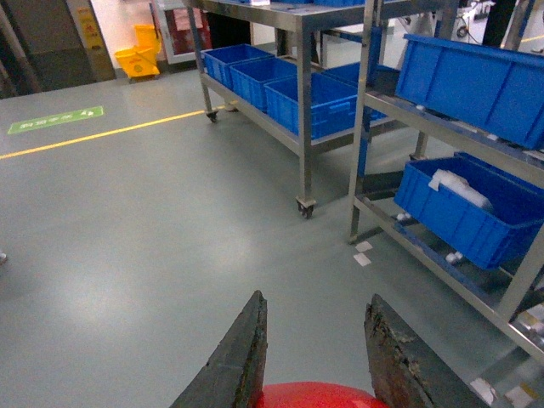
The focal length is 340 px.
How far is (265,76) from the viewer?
7.151 feet

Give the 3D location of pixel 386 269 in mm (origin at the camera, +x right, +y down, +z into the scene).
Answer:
(445, 230, 1382)

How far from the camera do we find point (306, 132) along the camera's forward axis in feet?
4.599

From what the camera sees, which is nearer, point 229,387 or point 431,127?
point 229,387

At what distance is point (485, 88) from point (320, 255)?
87.4 centimetres

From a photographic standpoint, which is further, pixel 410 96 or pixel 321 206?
pixel 321 206

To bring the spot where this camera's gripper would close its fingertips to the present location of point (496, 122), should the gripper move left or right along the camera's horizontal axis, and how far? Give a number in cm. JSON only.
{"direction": "right", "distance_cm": 51.0}

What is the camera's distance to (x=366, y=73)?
1.064m

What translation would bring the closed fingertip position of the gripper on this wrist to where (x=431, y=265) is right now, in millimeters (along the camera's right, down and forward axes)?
(478, 142, 968)

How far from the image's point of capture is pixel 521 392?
0.992m

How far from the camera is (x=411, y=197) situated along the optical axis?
1.219 m

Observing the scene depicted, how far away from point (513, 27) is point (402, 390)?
162.3cm

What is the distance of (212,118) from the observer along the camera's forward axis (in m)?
2.712

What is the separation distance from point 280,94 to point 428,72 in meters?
0.766

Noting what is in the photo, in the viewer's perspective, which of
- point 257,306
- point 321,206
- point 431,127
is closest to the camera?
point 257,306

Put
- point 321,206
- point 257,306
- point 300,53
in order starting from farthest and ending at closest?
point 321,206 > point 300,53 > point 257,306

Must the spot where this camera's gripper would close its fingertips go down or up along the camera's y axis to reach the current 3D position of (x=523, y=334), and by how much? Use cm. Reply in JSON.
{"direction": "down", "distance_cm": 28.2}

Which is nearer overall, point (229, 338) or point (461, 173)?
point (229, 338)

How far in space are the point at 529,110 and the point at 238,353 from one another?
0.896m

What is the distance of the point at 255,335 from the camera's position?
0.263 feet

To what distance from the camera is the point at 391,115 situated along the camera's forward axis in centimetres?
102.2

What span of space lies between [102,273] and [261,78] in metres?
1.480

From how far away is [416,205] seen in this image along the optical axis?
3.956 ft

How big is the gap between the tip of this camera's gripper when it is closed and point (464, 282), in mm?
1054

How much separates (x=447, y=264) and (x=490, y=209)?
218 mm

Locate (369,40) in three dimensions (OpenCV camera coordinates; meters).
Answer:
(0.275, -0.515, 1.004)

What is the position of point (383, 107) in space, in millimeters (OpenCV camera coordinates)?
(328, -326, 1041)
